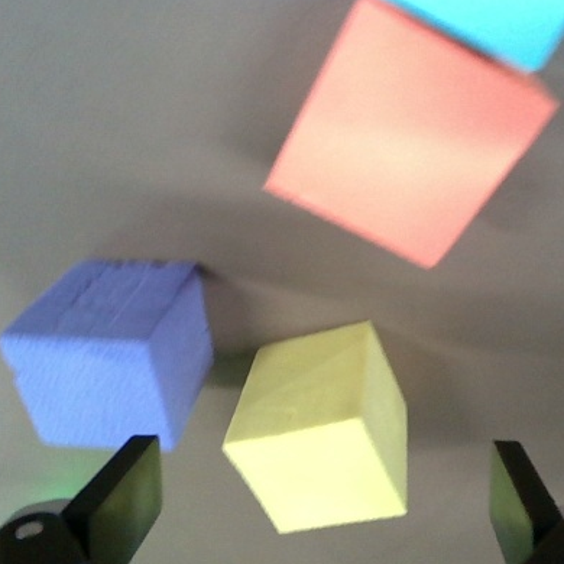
which direction does the purple block at (113, 353) need to go to line up with the gripper, right or left as seen in the picture?
right
In the frame, is the orange block at (408, 126) right or left of the jaws?
right
Which is it in the photo: is the yellow block at (321, 428) to the left or to the right of the purple block at (113, 353)?
right
For reaching the purple block at (113, 353), does the orange block at (408, 126) go up or down in the picture?
down
Which direction on screen, down or up, brings the yellow block at (321, 428) to the orange block at (408, 126)?
up
